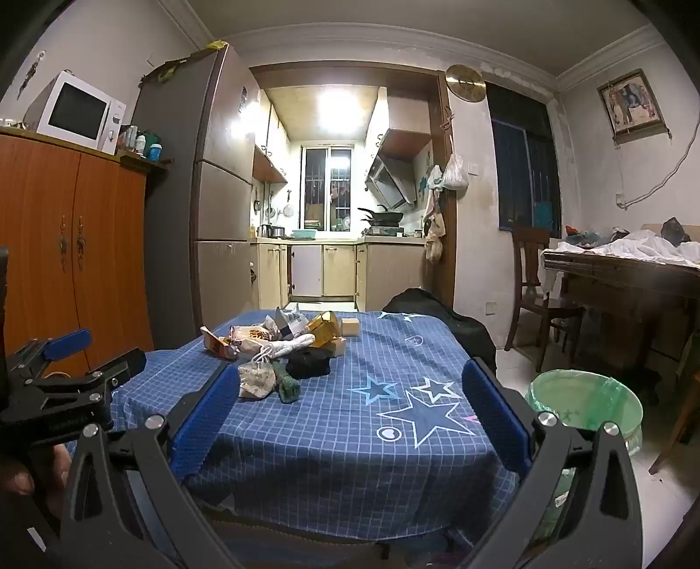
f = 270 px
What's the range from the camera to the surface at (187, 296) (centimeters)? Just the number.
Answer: 102
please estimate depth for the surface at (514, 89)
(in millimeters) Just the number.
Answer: 1595
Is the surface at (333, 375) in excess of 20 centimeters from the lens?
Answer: Yep
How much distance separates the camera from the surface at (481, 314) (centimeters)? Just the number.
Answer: 178
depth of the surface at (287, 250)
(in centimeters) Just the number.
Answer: 330
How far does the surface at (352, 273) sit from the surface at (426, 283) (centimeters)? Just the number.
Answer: 162
